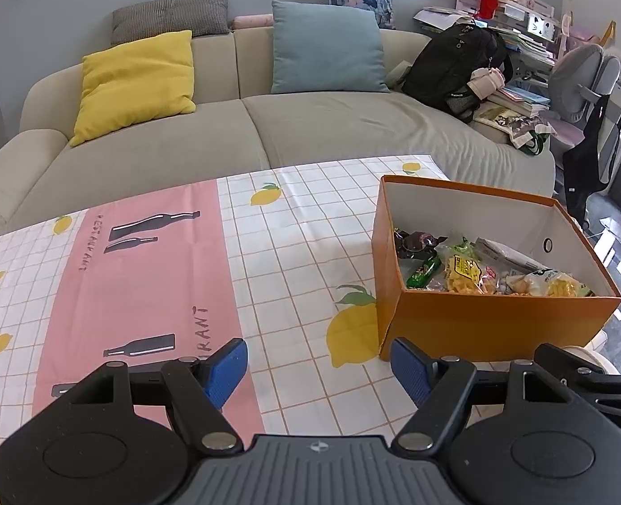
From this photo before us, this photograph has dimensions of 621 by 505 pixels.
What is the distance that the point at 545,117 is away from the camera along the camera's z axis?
1002 millimetres

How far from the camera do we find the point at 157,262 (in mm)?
473

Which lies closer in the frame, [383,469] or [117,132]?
[383,469]

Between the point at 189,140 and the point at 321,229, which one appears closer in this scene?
the point at 321,229

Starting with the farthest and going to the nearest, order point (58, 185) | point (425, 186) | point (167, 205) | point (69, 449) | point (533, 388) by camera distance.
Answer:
point (58, 185) > point (167, 205) > point (425, 186) > point (533, 388) > point (69, 449)

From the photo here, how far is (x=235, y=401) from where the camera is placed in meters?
0.32

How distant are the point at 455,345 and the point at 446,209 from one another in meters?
0.21

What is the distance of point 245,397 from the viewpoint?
321 mm

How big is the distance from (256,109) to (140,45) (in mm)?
538

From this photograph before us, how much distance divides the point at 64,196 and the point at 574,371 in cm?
92.2

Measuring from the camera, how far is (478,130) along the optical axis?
3.309 feet

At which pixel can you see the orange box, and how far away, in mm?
(474, 324), 296 mm

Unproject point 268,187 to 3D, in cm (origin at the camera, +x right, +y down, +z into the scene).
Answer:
(-8.2, -12.5, 63.6)

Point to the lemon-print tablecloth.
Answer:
[281, 252]

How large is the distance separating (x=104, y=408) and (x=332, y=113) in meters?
0.99

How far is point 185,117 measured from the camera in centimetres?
93.7

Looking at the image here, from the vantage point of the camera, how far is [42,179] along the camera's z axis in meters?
0.73

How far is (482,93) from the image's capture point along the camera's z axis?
3.213 feet

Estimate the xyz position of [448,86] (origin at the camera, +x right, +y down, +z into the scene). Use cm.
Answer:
(49.2, -60.1, 102.2)
